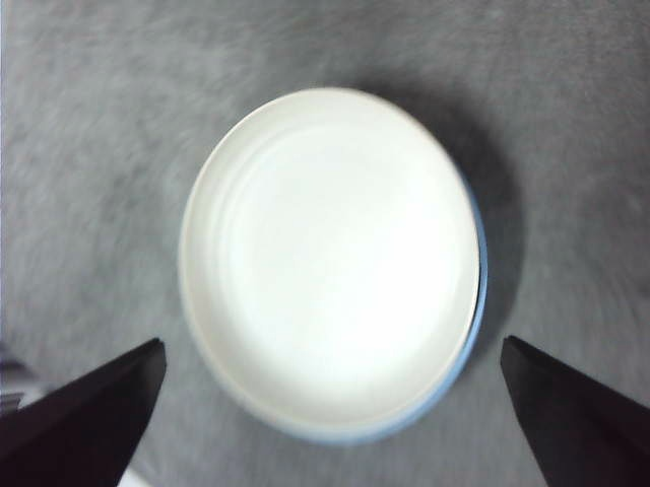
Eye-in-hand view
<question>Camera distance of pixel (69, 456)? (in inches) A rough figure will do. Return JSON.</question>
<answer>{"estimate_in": 3}</answer>
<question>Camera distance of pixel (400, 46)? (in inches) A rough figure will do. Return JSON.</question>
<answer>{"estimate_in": 11}</answer>
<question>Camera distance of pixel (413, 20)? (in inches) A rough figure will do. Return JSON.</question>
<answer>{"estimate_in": 11}</answer>
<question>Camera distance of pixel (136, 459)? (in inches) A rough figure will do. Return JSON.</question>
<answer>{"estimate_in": 15}</answer>
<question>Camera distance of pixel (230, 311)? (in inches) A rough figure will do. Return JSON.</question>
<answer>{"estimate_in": 13}</answer>
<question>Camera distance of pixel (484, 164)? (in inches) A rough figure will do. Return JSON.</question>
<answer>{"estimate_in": 10}</answer>
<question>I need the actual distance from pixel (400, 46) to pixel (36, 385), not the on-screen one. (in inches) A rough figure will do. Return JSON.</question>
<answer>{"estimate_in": 19}</answer>
